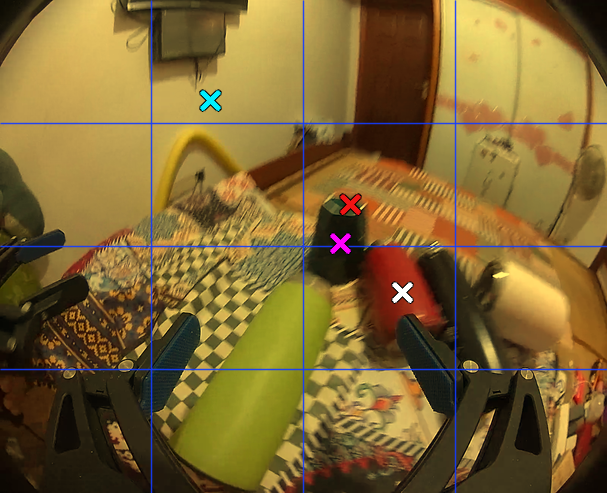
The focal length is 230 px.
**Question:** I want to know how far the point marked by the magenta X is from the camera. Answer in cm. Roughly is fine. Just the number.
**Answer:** 25

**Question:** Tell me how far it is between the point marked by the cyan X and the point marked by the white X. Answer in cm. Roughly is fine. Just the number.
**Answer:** 133

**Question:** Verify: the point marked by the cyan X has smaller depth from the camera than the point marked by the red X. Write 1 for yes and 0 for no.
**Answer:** 0

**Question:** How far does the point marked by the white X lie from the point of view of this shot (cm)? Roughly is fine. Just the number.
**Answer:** 19

